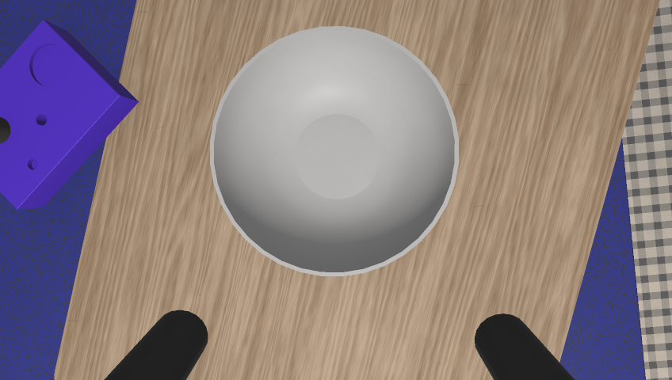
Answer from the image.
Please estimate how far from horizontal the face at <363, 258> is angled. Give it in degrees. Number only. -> 67
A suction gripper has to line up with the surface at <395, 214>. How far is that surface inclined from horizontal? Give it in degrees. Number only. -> 44
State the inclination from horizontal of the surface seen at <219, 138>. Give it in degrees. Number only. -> 76
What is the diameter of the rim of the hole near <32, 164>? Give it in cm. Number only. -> 1.0
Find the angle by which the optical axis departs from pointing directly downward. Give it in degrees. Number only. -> 4
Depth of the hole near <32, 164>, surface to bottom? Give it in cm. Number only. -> 0.4
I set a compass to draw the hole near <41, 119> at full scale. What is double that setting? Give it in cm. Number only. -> 1.0
